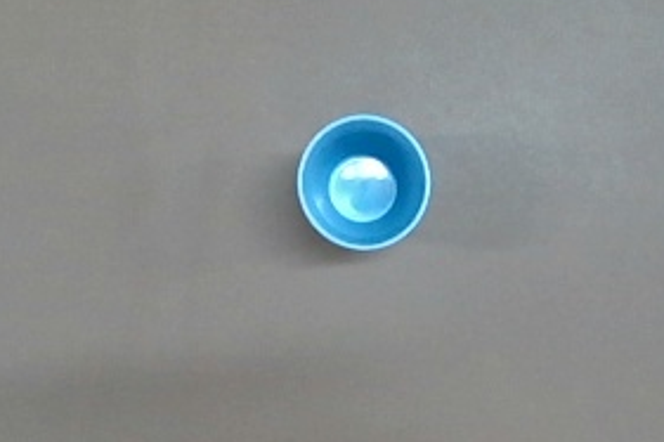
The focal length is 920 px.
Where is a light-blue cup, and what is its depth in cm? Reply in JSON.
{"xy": [365, 173], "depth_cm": 61.0}
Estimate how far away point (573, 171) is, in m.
0.637
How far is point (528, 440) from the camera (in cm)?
66.6
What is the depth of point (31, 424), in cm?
67.6
